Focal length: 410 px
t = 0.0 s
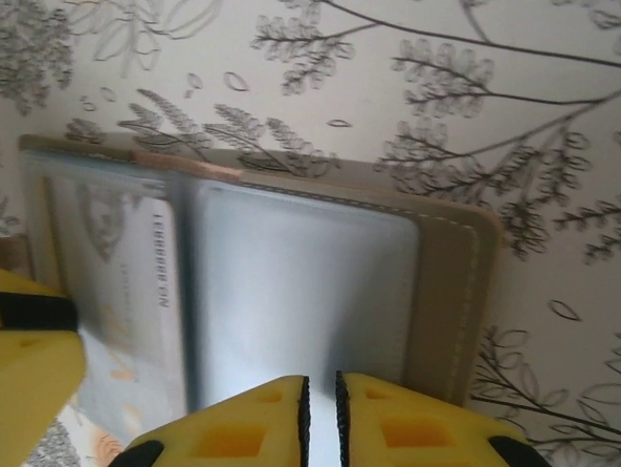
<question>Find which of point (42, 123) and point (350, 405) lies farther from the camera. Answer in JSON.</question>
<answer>{"result": "point (42, 123)"}</answer>
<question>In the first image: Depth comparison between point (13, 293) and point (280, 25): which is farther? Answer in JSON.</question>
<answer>{"result": "point (13, 293)"}</answer>
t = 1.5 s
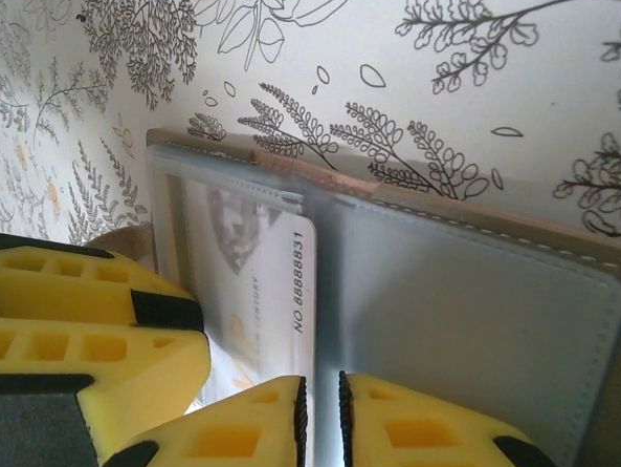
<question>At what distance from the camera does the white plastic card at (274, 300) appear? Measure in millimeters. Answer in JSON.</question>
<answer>{"result_mm": 106}</answer>
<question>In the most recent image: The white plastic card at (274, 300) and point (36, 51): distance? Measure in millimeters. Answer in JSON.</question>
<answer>{"result_mm": 205}</answer>
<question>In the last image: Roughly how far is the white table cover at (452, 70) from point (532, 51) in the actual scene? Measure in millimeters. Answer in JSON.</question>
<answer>{"result_mm": 13}</answer>
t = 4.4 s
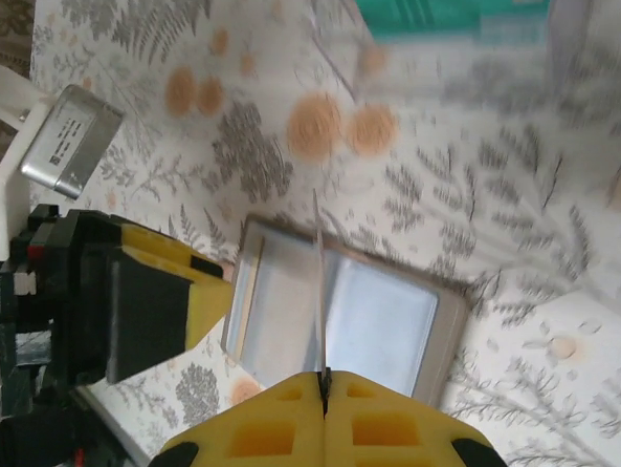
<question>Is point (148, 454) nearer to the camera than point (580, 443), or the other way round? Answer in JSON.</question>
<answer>{"result": "point (580, 443)"}</answer>
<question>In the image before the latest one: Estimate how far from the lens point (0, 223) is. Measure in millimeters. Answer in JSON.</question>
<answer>{"result_mm": 402}</answer>
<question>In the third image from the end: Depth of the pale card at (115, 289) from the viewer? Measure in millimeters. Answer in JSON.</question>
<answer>{"result_mm": 139}</answer>
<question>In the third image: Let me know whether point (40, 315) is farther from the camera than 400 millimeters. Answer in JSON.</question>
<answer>{"result": false}</answer>
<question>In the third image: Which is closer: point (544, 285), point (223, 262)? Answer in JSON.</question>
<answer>{"result": "point (544, 285)"}</answer>
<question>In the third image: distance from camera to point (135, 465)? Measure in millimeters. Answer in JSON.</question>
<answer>{"result_mm": 385}</answer>
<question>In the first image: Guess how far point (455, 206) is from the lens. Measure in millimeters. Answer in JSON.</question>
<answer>{"result_mm": 80}</answer>
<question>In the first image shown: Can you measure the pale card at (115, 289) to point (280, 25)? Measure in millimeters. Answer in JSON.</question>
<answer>{"result_mm": 101}</answer>
